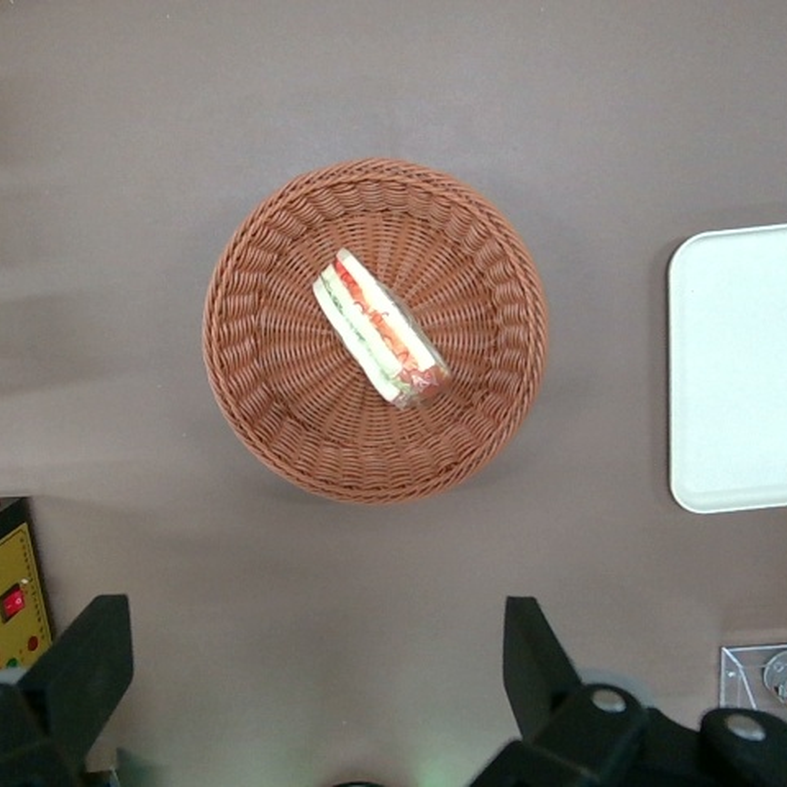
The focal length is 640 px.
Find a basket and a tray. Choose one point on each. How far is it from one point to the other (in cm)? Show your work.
Basket: pixel (297, 400), depth ≈ 59.7 cm
Tray: pixel (779, 310), depth ≈ 57.6 cm
Offset across the image ≈ 44.9 cm
Depth offset = 59.7 − 57.6 = 2.1 cm
Total distance = √(offset across the image² + depth offset²) = √(44.9² + 2.1²) = 44.9 cm
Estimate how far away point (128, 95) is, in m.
0.56
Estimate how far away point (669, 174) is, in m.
0.56
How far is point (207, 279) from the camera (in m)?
0.59
